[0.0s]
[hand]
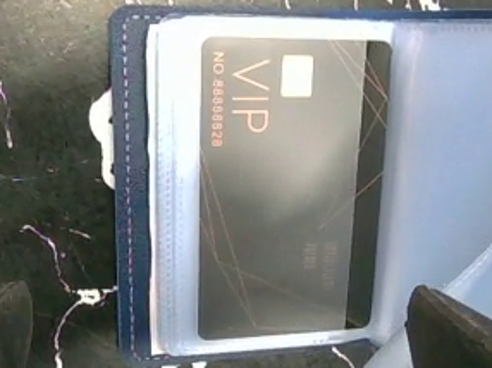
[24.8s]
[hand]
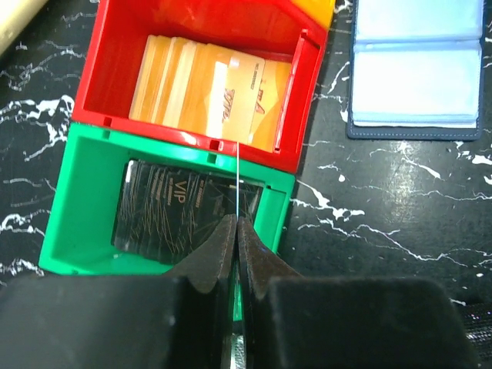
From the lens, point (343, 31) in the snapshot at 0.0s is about 0.181 meters away.
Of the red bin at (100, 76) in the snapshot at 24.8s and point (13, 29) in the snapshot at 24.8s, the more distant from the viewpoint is point (13, 29) in the snapshot at 24.8s.
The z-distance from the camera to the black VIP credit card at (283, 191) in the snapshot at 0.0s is 0.189 meters.
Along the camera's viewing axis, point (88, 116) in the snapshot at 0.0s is 0.186 meters out.
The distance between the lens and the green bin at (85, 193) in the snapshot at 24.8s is 0.259 meters.
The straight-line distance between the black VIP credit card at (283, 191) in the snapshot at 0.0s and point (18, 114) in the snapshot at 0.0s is 0.075 meters.
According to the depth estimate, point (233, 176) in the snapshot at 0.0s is 0.186 meters from the camera.
